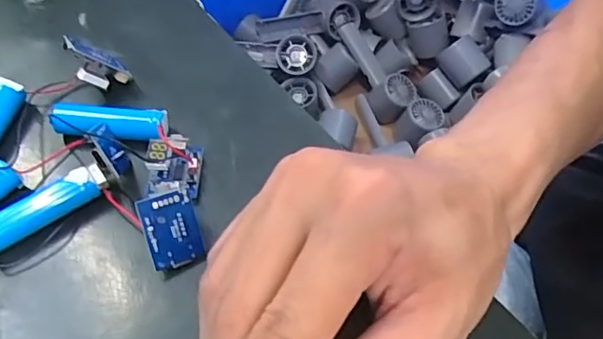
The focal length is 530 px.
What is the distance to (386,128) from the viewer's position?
786 mm

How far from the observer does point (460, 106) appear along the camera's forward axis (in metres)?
0.744

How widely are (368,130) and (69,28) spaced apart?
54.7 centimetres

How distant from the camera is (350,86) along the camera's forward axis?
2.630ft

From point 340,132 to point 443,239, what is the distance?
0.608 metres

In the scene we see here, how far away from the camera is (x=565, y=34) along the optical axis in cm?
28.3

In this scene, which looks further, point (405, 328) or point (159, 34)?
point (159, 34)

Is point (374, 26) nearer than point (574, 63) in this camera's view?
No

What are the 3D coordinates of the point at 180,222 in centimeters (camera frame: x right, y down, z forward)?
(-4.9, 2.2, 21.5)

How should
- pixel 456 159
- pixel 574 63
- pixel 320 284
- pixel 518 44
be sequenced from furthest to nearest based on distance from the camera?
pixel 518 44, pixel 574 63, pixel 456 159, pixel 320 284

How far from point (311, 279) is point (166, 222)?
9.4cm

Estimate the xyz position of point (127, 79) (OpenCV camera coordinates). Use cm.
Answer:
(-8.6, -4.4, 26.2)

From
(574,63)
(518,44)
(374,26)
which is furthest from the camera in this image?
(374,26)

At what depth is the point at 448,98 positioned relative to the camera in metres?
0.766

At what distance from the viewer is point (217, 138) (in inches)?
9.91

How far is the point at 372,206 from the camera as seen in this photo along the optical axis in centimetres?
13.9

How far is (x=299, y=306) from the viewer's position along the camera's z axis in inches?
5.34

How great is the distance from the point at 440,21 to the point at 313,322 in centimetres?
69.8

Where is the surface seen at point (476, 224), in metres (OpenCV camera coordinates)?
(0.054, 0.017, 0.164)

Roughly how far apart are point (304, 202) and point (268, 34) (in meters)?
0.646

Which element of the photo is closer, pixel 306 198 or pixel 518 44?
pixel 306 198

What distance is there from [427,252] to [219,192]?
114 millimetres

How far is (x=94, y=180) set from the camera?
0.225m
